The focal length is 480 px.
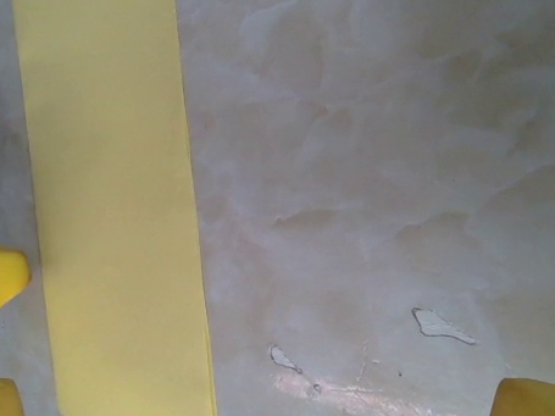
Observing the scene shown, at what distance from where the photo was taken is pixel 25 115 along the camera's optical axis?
0.226 metres

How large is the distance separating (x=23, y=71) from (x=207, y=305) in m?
0.148

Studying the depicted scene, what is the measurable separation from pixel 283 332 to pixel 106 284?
89mm

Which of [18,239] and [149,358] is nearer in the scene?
[149,358]

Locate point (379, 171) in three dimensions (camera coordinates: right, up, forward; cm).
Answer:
(2.8, 1.0, 13.6)

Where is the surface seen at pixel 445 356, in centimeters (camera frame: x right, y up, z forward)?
(4.5, -4.0, 12.9)

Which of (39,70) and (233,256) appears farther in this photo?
(39,70)

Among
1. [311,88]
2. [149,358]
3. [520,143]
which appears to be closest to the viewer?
[520,143]

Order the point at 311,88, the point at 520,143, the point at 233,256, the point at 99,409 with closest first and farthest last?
the point at 520,143
the point at 311,88
the point at 233,256
the point at 99,409

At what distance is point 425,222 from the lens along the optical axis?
0.130 metres

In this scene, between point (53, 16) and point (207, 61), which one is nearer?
point (207, 61)

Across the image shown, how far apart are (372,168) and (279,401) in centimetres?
8.3

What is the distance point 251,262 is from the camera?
16.1cm

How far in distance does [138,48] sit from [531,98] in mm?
136

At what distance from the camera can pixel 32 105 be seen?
0.728 feet

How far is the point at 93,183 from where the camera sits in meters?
0.202

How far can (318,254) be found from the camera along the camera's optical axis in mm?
147

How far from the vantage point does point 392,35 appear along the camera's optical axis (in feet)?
0.431

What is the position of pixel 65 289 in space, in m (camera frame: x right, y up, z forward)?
(-0.099, -0.038, 0.218)

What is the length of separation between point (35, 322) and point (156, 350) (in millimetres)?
87

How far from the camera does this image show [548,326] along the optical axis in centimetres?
11.6

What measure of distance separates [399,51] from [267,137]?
0.047 meters

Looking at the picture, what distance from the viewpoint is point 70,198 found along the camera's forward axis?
211mm
